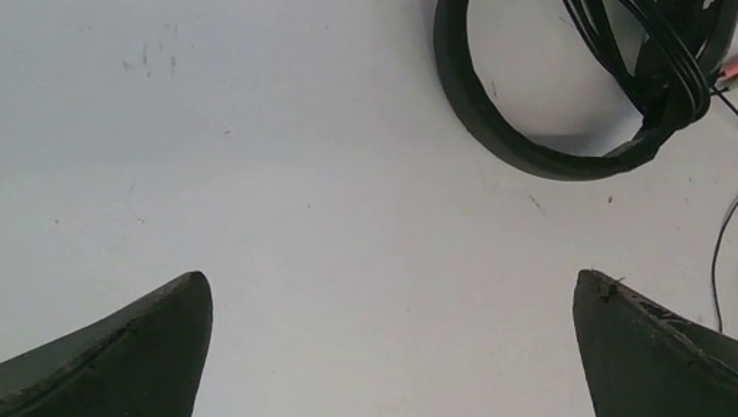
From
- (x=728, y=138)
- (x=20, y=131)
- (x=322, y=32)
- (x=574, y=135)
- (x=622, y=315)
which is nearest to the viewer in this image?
(x=622, y=315)

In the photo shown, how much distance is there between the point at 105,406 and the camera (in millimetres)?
97

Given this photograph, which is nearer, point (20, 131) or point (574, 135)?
point (20, 131)

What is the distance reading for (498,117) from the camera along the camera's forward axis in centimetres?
32.2

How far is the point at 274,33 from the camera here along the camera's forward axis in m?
0.332

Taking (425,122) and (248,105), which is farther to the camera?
(425,122)

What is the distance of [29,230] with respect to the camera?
29.8cm

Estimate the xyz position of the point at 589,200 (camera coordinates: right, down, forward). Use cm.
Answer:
(13.3, -0.5, 36.6)

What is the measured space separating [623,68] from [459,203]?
13.3 cm

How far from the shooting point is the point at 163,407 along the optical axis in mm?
120

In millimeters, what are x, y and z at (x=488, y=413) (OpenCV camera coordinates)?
(67, 115, 342)

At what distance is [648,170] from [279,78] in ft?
0.757

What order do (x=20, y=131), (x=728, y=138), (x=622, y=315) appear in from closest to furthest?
1. (x=622, y=315)
2. (x=20, y=131)
3. (x=728, y=138)

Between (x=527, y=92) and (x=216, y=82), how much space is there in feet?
0.581

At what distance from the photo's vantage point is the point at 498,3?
36.3 cm

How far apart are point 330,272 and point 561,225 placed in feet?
0.461

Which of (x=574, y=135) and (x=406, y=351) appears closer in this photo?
(x=406, y=351)

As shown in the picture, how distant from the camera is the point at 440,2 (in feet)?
1.074

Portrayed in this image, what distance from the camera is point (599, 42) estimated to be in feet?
1.213

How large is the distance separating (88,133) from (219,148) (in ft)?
0.203

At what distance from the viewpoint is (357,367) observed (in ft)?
1.075

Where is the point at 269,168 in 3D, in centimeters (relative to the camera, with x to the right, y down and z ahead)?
(-5.1, -2.1, 32.5)
